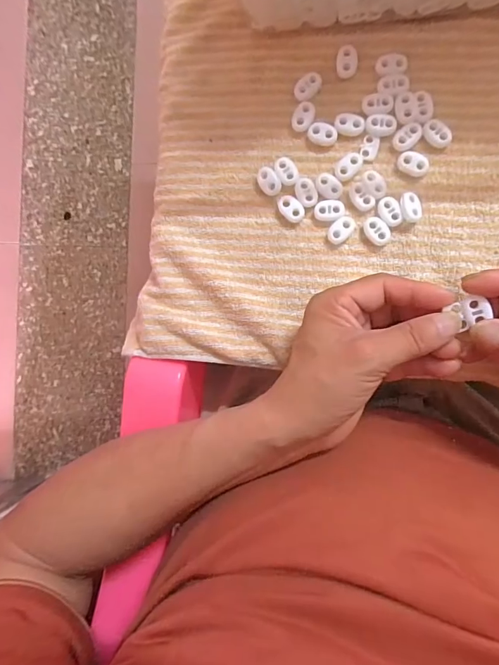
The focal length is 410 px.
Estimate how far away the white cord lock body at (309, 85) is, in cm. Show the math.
Edge pixels: (295, 98), (319, 74)
True span: about 2.6 cm
Span in the image = sqrt((319 - 295)^2 + (98 - 74)^2) = 34 px
Distance from the camera = focal length * true span / span in the image = 410 * 2.6 / 34 = 31.4 cm
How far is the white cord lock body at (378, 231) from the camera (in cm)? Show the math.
Edge pixels: (376, 216), (376, 246)
True span: about 2.2 cm
Span in the image = 246 - 216 = 30 px
Distance from the camera = focal length * true span / span in the image = 410 * 2.2 / 30 = 30.1 cm
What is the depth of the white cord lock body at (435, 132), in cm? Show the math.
Edge pixels: (437, 119), (437, 148)
True span: about 2.2 cm
Span in the image = 148 - 119 = 29 px
Distance from the camera = focal length * true span / span in the image = 410 * 2.2 / 29 = 31.1 cm
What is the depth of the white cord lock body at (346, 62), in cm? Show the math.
Edge pixels: (347, 44), (347, 79)
True span: about 2.6 cm
Span in the image = 79 - 44 = 35 px
Distance from the camera = focal length * true span / span in the image = 410 * 2.6 / 35 = 30.5 cm
